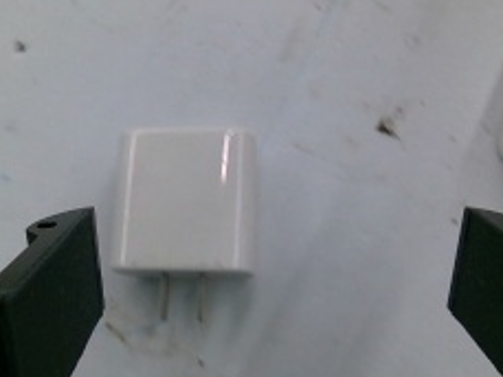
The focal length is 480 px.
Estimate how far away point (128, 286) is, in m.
0.176
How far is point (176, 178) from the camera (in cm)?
16.0
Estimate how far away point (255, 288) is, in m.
0.172
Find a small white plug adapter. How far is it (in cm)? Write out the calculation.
Position in the image: (183, 200)
Opposite edges: (184, 130), (184, 272)
Apparent size = 272 − 130 = 142 px
Physical size ≈ 4.9 cm
Distance from the camera = focal length × physical size ÷ apparent size = 480 × 4.9 ÷ 142 = 16.6 cm
